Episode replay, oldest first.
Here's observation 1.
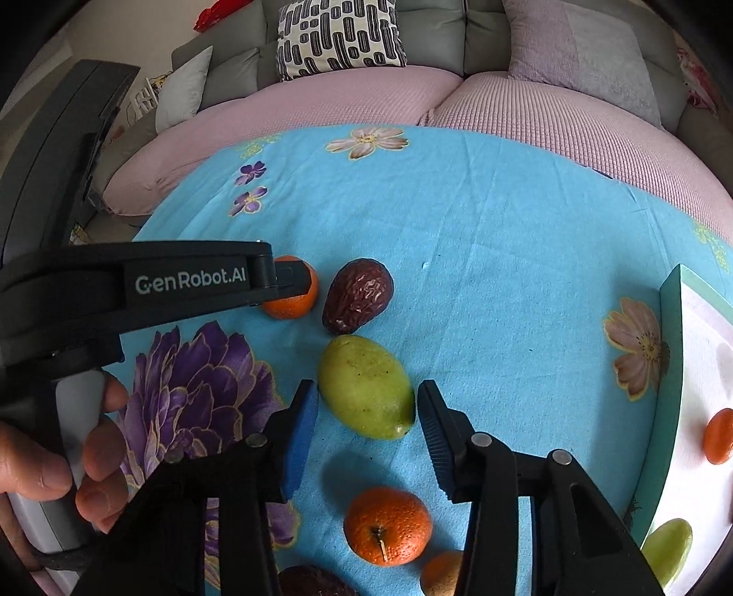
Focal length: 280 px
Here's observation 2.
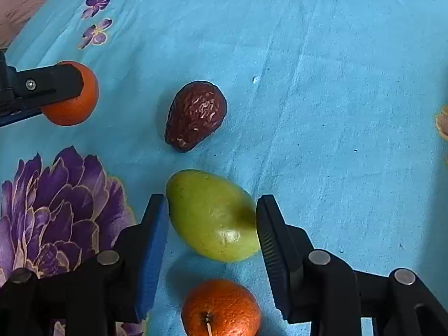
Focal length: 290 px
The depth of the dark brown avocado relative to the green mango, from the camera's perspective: farther.
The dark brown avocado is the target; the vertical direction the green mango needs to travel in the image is up.
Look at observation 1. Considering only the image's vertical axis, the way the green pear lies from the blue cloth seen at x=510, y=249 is down.
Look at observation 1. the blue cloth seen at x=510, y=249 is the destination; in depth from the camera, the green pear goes farther
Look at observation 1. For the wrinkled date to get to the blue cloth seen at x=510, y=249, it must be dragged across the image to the right.
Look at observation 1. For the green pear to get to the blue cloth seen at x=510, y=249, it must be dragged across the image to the right.
